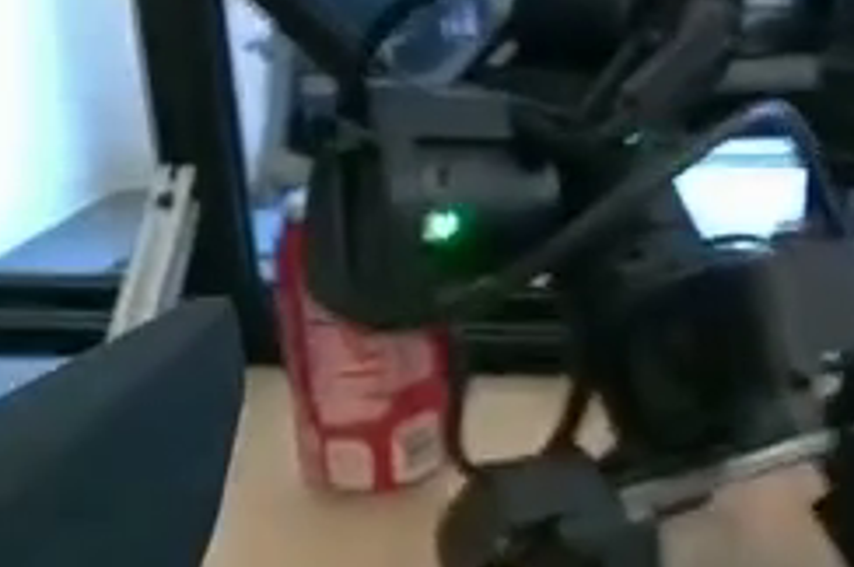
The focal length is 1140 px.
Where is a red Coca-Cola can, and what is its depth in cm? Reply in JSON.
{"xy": [369, 376], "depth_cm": 44.6}
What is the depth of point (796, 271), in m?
0.32
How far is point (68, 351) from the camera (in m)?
0.62
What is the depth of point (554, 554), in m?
0.31
